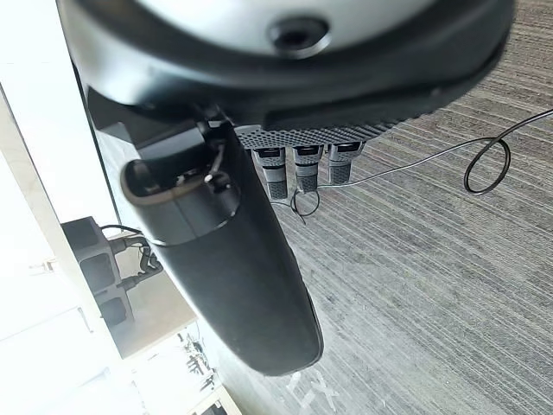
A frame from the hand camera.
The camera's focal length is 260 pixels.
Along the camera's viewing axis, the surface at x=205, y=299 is 7.2 cm out.
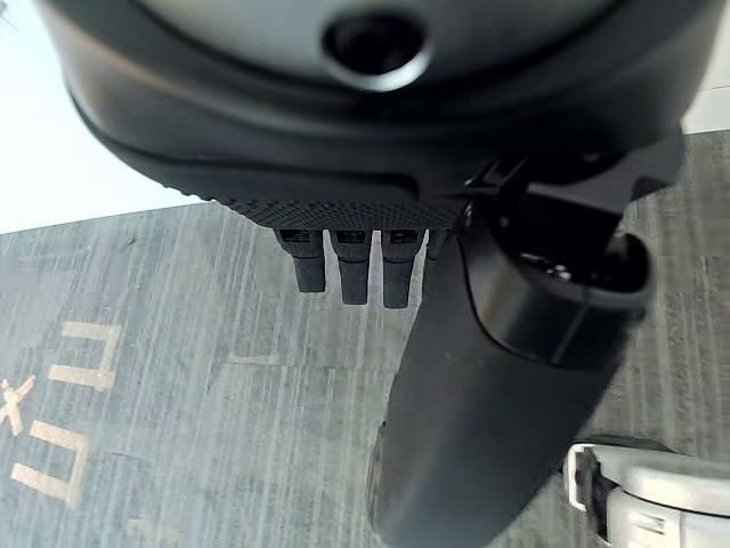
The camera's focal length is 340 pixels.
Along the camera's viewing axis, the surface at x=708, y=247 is 50.8 cm out.
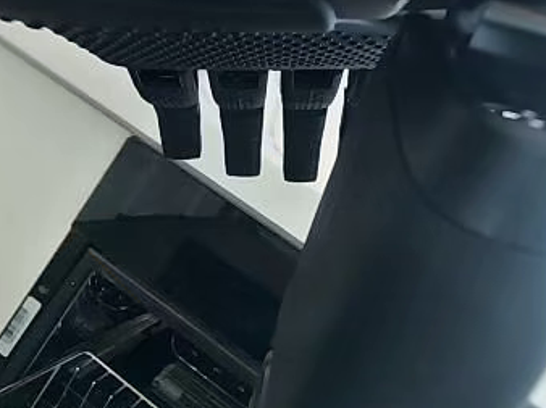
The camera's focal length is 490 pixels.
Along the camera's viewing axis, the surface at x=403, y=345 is 6.9 cm out.
